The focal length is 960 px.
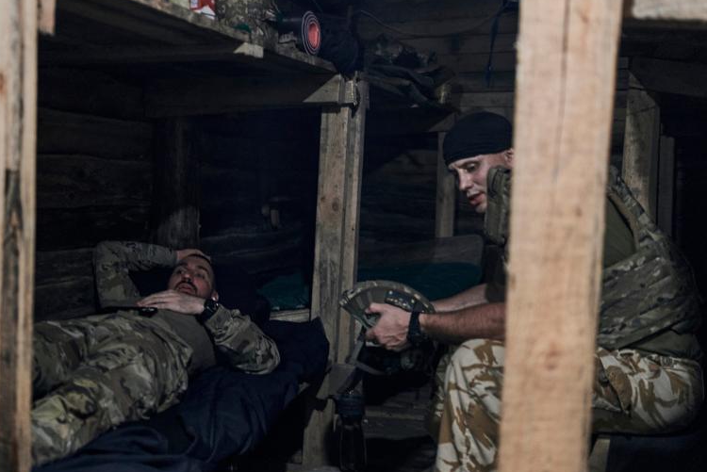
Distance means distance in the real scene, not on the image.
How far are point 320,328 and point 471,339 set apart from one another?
1829mm

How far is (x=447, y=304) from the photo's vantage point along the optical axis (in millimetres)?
5019

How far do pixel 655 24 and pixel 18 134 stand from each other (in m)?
1.57

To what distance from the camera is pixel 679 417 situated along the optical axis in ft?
13.2

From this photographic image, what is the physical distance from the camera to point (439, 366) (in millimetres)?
4679

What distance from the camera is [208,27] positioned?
365 cm

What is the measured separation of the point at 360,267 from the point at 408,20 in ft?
8.22

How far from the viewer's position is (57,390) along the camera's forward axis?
350 cm

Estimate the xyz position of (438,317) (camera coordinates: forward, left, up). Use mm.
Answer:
(4218, -367, -355)

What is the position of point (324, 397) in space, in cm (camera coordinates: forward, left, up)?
(556, 17, -93)

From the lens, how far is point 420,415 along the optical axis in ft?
22.4

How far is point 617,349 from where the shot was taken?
4108mm

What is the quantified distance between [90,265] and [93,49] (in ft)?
4.68

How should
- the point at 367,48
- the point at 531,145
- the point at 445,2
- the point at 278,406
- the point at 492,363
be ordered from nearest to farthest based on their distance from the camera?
the point at 531,145 → the point at 492,363 → the point at 278,406 → the point at 367,48 → the point at 445,2

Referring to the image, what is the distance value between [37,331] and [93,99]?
1544mm

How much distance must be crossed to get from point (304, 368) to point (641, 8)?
3.34 metres

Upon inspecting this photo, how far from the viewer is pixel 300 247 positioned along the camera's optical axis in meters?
8.17

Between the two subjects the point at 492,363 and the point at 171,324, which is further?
the point at 171,324

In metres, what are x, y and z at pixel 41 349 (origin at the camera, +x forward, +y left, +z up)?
(3.92, 1.30, -0.47)

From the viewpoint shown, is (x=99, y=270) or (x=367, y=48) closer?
(x=99, y=270)

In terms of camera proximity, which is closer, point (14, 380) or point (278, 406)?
point (14, 380)

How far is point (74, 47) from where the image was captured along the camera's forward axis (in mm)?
4118

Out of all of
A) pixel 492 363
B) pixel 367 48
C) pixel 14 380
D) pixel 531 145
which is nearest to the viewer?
pixel 531 145
